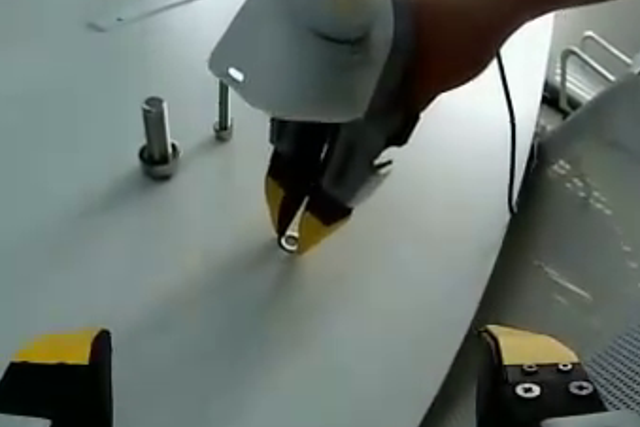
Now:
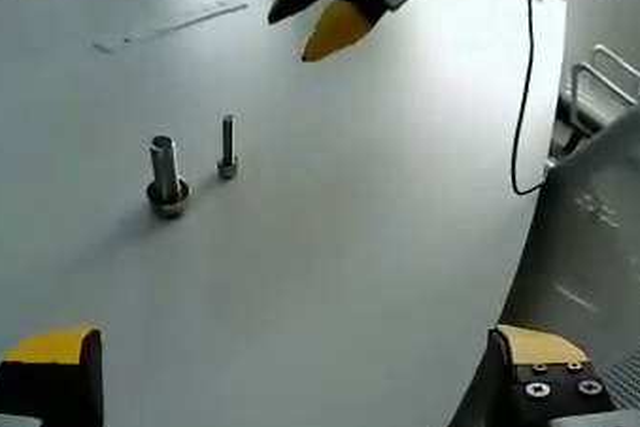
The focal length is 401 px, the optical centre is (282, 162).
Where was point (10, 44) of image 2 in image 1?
[2, 26]
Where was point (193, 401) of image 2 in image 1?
[184, 361]
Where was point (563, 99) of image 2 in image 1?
[551, 84]
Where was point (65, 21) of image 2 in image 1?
[57, 3]
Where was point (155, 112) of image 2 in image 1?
[146, 84]
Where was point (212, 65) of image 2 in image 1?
[203, 41]
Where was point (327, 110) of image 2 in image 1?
hidden
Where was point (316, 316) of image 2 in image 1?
[308, 276]
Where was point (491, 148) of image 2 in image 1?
[481, 120]
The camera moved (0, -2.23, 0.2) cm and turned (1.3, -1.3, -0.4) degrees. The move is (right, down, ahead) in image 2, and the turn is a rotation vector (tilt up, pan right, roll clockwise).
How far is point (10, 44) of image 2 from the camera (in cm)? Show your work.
Same point in image 1: (2, 26)
Lens distortion: too large to triangulate
Depth by eye ≈ 53.0 cm
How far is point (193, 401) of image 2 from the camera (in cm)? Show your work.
Same point in image 1: (184, 361)
Lens distortion: too large to triangulate
Depth by eye ≈ 20.2 cm
